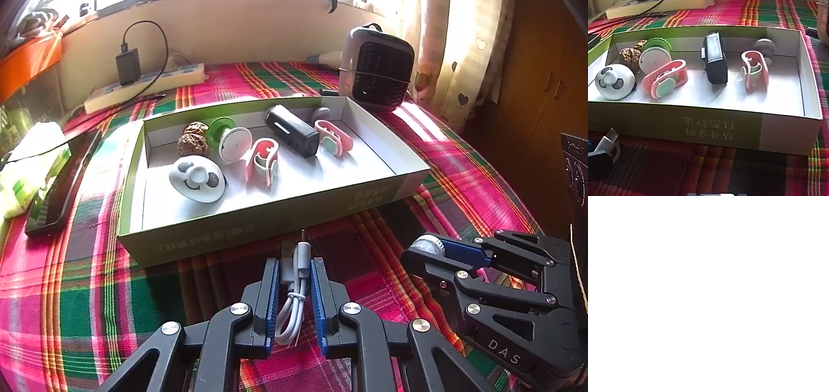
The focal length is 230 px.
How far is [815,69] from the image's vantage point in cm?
23.8

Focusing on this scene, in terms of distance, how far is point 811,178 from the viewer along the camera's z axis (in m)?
0.133

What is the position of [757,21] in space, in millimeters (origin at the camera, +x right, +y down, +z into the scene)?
(80, -132, 365)

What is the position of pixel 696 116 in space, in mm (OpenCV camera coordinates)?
(-7, 12, 145)

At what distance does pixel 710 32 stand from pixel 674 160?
16.2 cm

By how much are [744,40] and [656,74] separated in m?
0.106

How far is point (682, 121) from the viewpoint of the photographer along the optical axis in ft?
0.494

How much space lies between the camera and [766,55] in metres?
0.244

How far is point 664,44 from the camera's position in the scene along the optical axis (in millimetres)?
254

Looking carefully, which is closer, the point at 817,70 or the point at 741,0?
the point at 817,70

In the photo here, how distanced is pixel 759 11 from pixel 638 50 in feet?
0.855

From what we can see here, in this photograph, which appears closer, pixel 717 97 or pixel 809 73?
pixel 809 73

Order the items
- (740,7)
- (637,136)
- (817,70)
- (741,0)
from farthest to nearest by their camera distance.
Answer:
1. (741,0)
2. (740,7)
3. (817,70)
4. (637,136)

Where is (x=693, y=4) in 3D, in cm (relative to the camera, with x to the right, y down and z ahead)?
(-3.1, -19.5, 44.4)

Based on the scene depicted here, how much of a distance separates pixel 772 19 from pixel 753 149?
29.2 centimetres

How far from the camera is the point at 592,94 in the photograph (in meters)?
0.237

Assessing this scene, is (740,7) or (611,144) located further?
(740,7)

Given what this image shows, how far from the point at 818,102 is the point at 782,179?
5.6 cm

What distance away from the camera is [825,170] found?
0.135 m

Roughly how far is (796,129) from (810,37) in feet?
0.731

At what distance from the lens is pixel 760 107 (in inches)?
7.45

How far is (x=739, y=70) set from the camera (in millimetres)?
236

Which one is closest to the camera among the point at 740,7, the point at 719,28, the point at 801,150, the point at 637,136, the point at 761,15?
the point at 801,150
